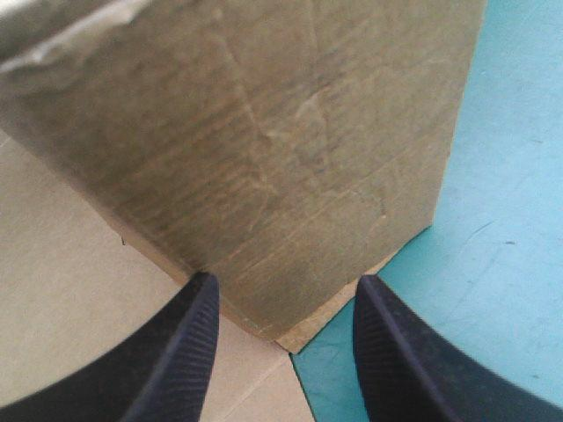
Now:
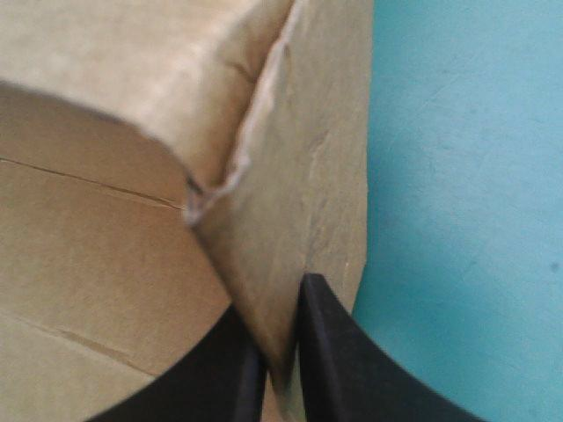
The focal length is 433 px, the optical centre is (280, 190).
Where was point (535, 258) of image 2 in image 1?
out of view
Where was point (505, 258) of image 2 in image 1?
out of view
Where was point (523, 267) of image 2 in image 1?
out of view
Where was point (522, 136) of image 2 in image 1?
out of view
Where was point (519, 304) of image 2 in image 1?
out of view
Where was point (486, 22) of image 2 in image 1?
out of view
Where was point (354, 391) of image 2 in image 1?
on the gripper
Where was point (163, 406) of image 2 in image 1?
on the gripper
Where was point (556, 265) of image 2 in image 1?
out of view
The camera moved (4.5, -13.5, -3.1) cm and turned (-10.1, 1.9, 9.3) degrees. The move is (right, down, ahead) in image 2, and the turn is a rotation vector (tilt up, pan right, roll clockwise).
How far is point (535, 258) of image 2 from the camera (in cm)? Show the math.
In image 1: out of view, so can't triangulate
Estimated depth ≈ 22.3 cm
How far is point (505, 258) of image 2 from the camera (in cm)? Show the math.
In image 1: out of view, so can't triangulate
Estimated depth ≈ 22.7 cm
